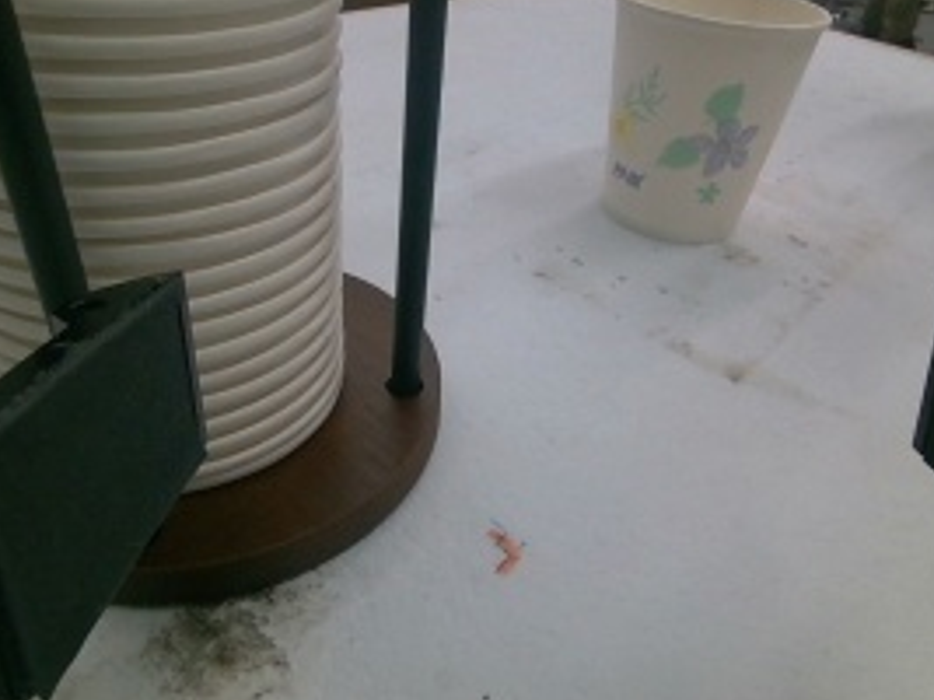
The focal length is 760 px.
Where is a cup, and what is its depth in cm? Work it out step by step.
Position in the image: (715, 36)
Opposite edges: (609, 104), (780, 116)
Apparent size = sqrt((780 - 609)^2 + (116 - 104)^2) = 171 px
Real size ≈ 5.7 cm
Distance from the camera = focal length * real size / apparent size = 760 * 5.7 / 171 = 25.3 cm
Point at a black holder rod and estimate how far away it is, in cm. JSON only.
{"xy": [19, 138], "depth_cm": 9.1}
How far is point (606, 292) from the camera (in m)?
0.24
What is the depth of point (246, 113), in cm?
11.6
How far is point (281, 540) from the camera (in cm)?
14.1
